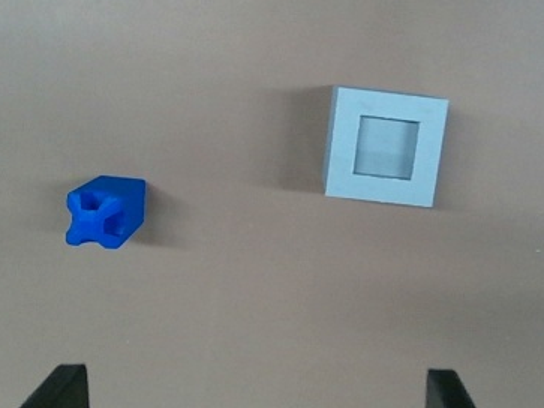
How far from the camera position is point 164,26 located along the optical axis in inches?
20.78

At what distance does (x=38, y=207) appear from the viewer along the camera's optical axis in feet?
1.87

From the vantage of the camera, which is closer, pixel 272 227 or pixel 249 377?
pixel 272 227

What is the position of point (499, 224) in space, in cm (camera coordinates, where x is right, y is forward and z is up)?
(22.6, 56.3, -2.0)

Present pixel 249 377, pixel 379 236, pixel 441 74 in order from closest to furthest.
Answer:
pixel 441 74 → pixel 379 236 → pixel 249 377

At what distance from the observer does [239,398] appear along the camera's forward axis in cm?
61.3

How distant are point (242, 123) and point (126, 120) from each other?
0.357 ft

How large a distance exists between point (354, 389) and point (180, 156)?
0.30 metres

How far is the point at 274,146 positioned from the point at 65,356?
30.4cm

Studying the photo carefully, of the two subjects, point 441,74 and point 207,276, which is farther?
point 207,276

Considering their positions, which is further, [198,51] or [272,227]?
[272,227]

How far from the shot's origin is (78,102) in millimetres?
546

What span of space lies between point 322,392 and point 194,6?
40.5 centimetres

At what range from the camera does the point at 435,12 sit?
0.52m

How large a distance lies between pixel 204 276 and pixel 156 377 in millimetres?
120

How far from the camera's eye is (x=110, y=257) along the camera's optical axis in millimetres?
581

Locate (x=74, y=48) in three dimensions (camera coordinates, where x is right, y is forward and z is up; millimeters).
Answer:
(-183, 535, 144)

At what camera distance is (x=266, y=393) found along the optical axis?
61.1 cm

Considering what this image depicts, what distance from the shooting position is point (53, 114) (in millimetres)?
549

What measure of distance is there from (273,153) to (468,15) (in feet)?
0.73

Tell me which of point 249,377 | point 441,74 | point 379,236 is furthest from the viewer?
point 249,377

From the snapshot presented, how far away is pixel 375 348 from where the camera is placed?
1.959ft

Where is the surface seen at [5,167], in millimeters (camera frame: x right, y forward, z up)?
(-254, 563, 36)
